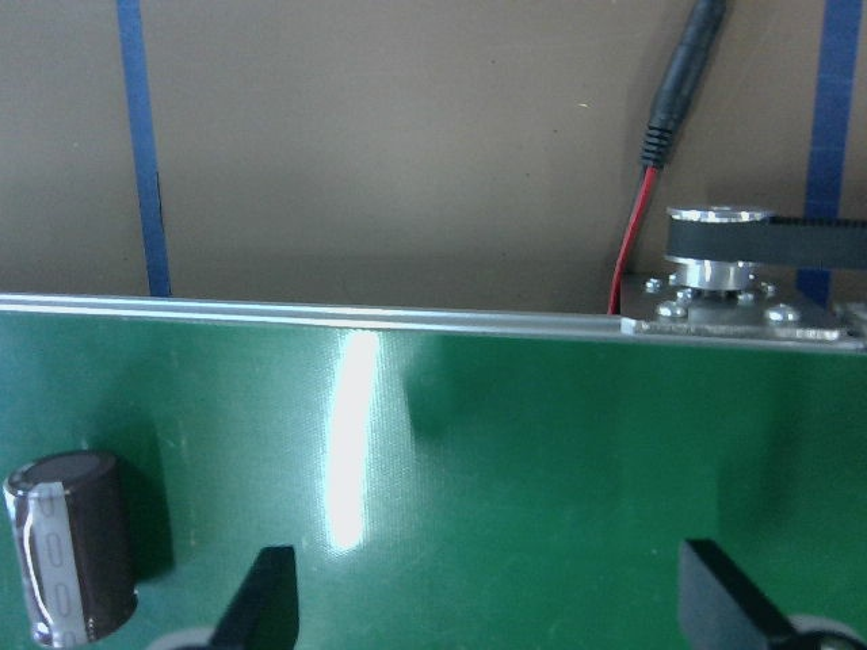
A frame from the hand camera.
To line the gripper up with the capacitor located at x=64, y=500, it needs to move 11.8 cm left.
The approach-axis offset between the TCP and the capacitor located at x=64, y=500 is 1.9 cm.
